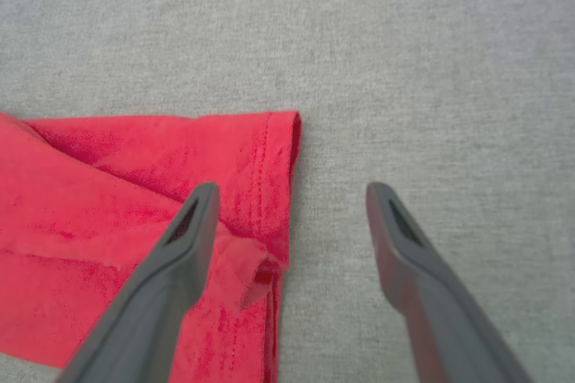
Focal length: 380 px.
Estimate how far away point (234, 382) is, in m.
0.152
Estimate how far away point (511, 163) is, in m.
0.159
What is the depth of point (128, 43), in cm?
23.0
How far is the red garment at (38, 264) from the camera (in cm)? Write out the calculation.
Physical span ≈ 12.2 cm
Endpoints: (35, 361), (44, 121)
Span in pixels = √((44 - 35)² + (361 - 121)²) = 240 px
Depth = focal length · physical span / span in pixels = 380 · 12.2 / 240 = 19.3 cm
